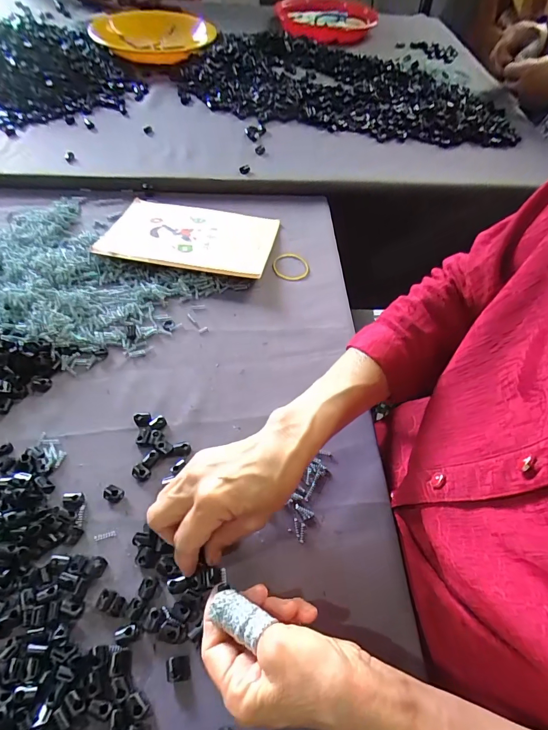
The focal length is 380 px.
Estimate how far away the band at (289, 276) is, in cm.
49.5
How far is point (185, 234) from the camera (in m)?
0.50
